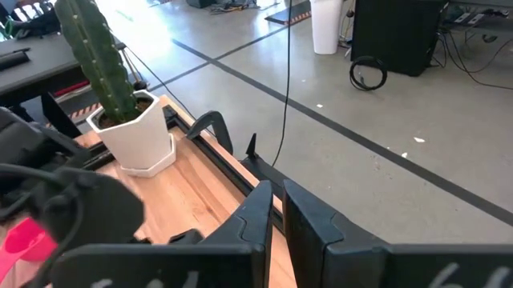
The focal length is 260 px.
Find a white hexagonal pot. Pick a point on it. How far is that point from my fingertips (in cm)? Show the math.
Where the fingertips would meet: pixel (278, 188), depth: about 10.9 cm
White hexagonal pot: pixel (138, 140), depth: about 49.7 cm
Ahead = object depth - fingertip depth = 49.7 - 10.9 = 38.8 cm
Right of the fingertips: about -23.2 cm
Down from the fingertips: about -2.7 cm
Distance = sqrt(ahead^2 + right^2 + down^2) = sqrt(38.8^2 + (-23.2)^2 + (-2.7)^2) = 45.3 cm
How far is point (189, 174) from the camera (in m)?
0.548
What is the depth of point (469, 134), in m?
1.617
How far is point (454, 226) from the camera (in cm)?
122.1
